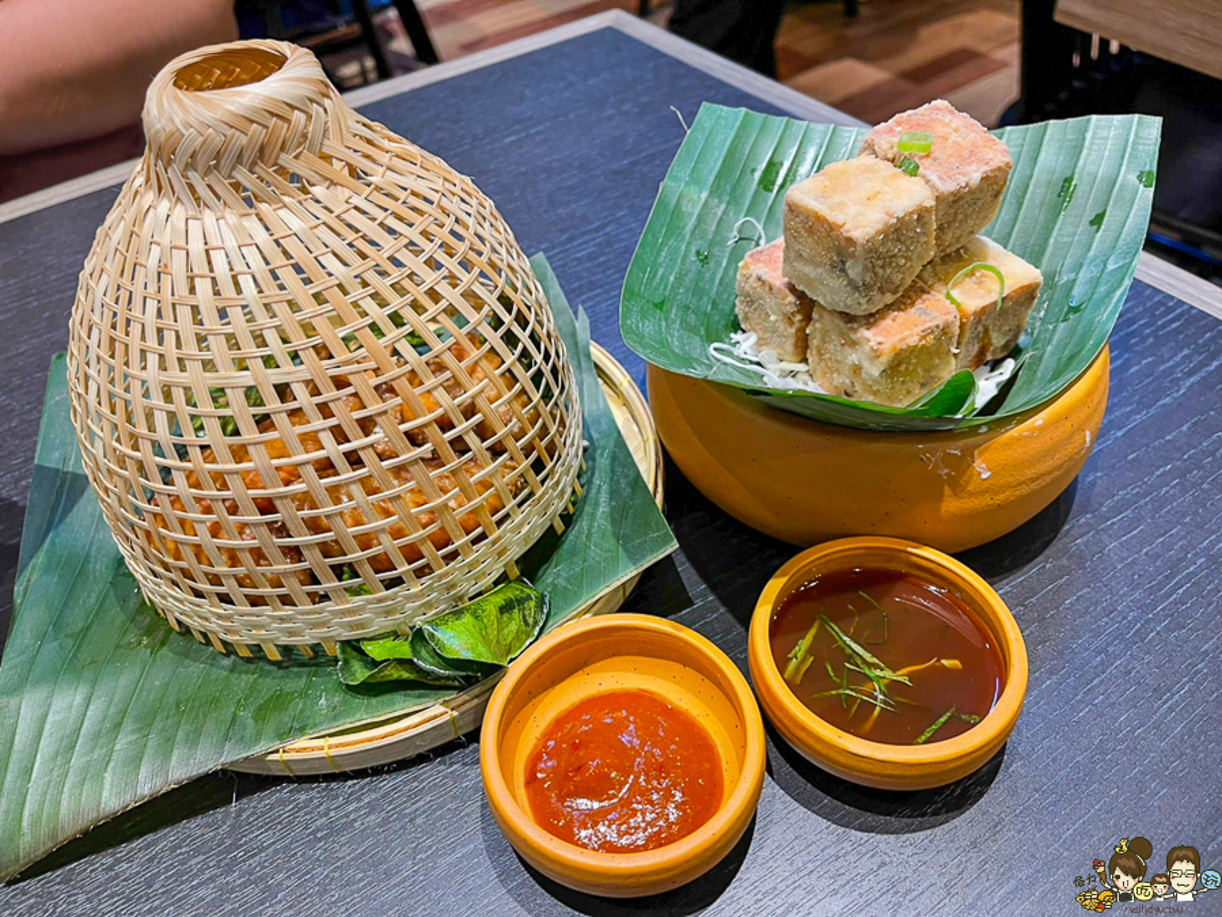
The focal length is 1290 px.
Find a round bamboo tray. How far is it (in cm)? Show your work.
Pixel: (474, 698)
Endpoints: (295, 776), (653, 429)
Apparent span = √((653 - 295)² + (776 - 429)²) = 499 px
True span ≈ 16.1 cm
Depth = focal length · true span / apparent span = 1290 · 16.1 / 499 = 41.6 cm
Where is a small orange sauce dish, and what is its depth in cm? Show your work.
Pixel: (618, 674)
Endpoints: (485, 726), (762, 764)
Apparent span = √((762 - 485)² + (764 - 726)²) = 280 px
True span ≈ 8.8 cm
Depth = focal length · true span / apparent span = 1290 · 8.8 / 280 = 40.5 cm
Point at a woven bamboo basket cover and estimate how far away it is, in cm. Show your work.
Pixel: (312, 367)
Endpoints: (215, 46), (394, 628)
Apparent span = √((394 - 215)² + (628 - 46)²) = 609 px
True span ≈ 19.1 cm
Depth = focal length · true span / apparent span = 1290 · 19.1 / 609 = 40.5 cm
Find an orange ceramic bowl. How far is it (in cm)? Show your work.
Pixel: (876, 463)
Endpoints: (668, 451), (1080, 468)
Apparent span = √((1080 - 668)² + (468 - 451)²) = 412 px
True span ≈ 14.0 cm
Depth = focal length · true span / apparent span = 1290 · 14.0 / 412 = 43.8 cm
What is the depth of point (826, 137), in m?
0.545
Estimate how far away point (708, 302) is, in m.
0.505
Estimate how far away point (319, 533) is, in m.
0.403
